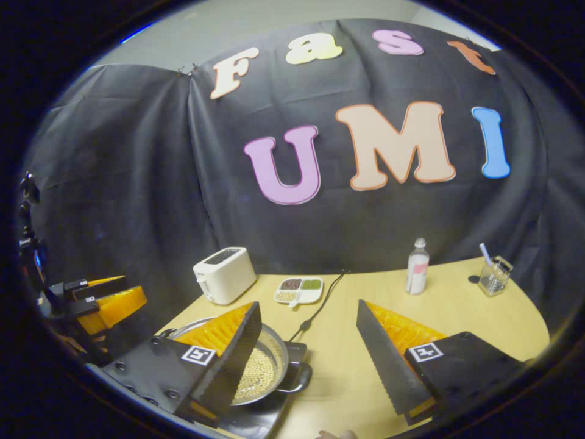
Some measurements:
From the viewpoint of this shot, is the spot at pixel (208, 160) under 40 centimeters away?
no
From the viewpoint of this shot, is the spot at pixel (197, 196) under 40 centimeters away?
no
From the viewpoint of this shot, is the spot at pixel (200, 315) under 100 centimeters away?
yes
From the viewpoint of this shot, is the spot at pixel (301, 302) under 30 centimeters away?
no
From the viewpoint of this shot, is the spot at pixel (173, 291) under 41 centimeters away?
no
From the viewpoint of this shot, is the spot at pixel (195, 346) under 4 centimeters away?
no
